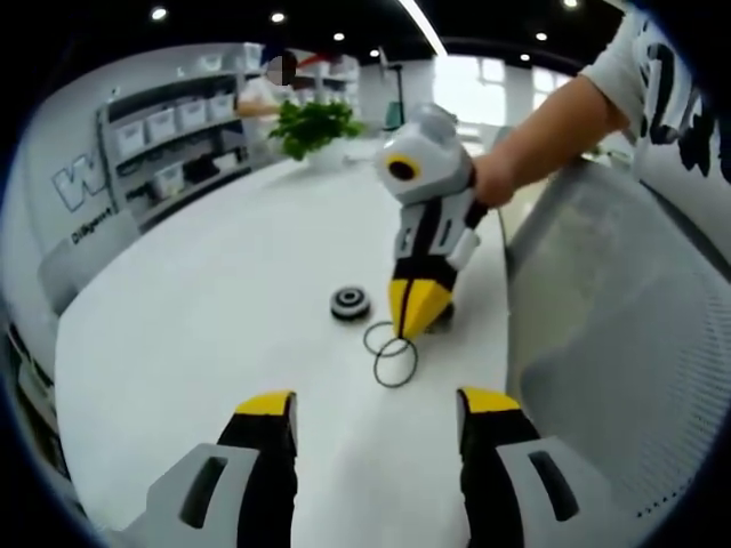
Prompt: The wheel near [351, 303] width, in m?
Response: 0.041

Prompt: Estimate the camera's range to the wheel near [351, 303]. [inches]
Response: 9.7

